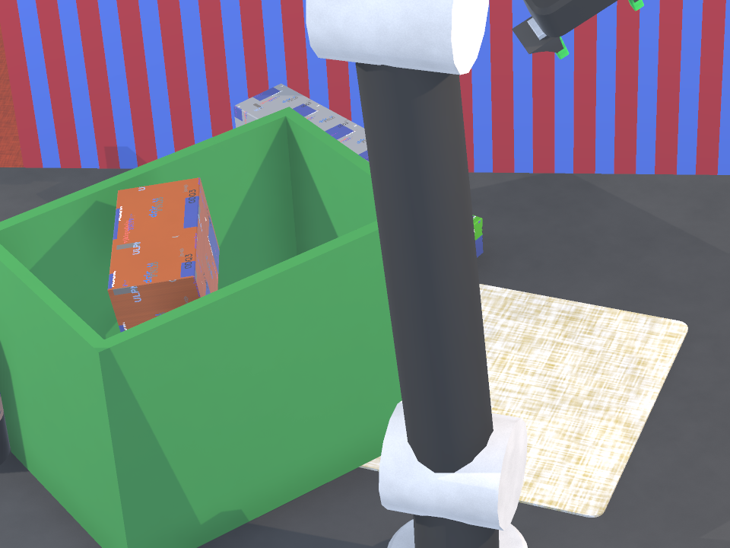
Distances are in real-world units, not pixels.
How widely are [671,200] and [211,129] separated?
1.902ft

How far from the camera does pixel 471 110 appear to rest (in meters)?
2.392

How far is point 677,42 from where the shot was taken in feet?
7.609

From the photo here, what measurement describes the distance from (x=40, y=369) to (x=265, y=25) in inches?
29.87

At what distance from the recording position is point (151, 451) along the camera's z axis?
1650 millimetres

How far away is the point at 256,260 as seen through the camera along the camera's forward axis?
189.0cm

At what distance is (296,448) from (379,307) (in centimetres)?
13.2

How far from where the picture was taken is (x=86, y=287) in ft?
5.875

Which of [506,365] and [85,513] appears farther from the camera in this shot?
[506,365]

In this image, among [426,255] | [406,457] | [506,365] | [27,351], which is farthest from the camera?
[506,365]

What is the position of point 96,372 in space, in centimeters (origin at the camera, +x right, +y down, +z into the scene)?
(-19.5, 7.2, 159.3)

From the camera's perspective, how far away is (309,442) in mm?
1749

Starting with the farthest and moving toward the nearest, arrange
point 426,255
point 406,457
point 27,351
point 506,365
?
point 506,365
point 27,351
point 406,457
point 426,255

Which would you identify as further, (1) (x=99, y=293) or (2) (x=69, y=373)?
(1) (x=99, y=293)

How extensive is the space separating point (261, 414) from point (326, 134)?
253mm

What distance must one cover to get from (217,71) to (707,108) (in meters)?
0.533

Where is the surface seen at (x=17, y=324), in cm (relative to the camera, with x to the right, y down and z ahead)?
(-27.0, 3.9, 170.2)

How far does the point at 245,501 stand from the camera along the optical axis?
1736 millimetres

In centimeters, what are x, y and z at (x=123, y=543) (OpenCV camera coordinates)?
(-18.6, 20.7, 168.5)

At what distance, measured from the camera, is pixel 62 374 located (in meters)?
1.657

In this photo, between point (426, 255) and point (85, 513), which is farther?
point (85, 513)

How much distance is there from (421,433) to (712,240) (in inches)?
23.26

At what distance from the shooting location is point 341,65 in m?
2.376
